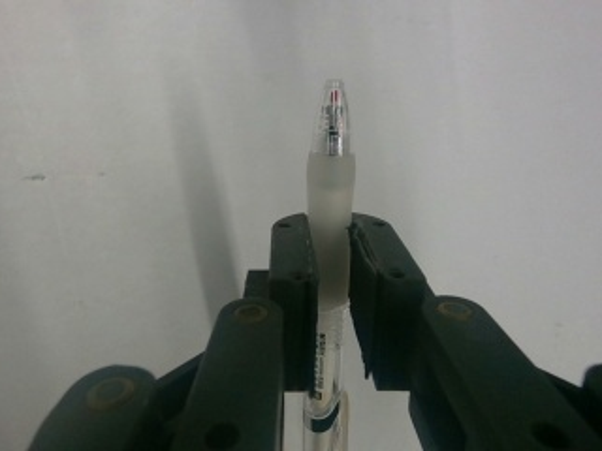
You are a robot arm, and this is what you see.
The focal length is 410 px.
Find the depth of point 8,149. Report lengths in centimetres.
approx. 12.2 cm
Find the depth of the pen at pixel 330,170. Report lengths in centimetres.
approx. 9.5 cm
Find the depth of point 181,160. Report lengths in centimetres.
approx. 14.1 cm
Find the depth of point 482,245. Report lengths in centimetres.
approx. 19.1 cm
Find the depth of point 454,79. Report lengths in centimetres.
approx. 17.6 cm
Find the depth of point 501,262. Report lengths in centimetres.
approx. 19.6 cm
